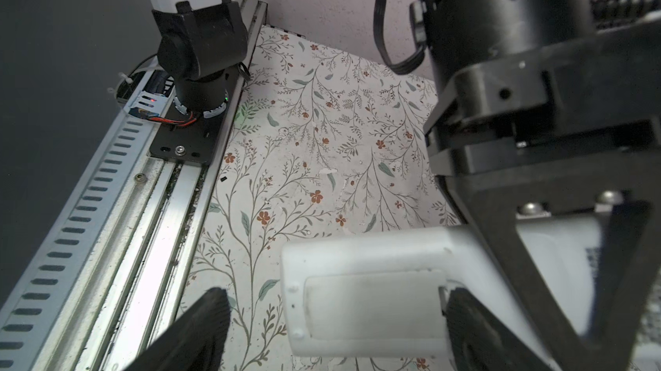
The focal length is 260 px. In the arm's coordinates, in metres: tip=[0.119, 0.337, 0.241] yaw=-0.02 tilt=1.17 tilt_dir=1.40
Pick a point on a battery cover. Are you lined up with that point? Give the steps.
Battery cover: at (373, 303)
Going straight down, the gripper lands at: (318, 314)
Error right in the picture: about 0.020 m
Error up in the picture: about 0.002 m
Picture right, in the arm's axes = (cos(yaw), sin(yaw)) = (cos(-0.02), sin(-0.02)) = (1.000, -0.020)
Picture up, in the arm's axes = (-sin(yaw), cos(yaw)) = (0.020, 1.000)
Move = error right * picture right + error up * picture up = 0.020 * (1.000, -0.020) + 0.002 * (0.020, 1.000) = (0.020, 0.002) m
New position = tip + move = (0.119, 0.337) + (0.020, 0.002) = (0.139, 0.339) m
Length of the move = sqrt(0.020^2 + 0.002^2) = 0.02010 m
Lined up (within 0.02 m)? 0.02010 >= 0.02, so no
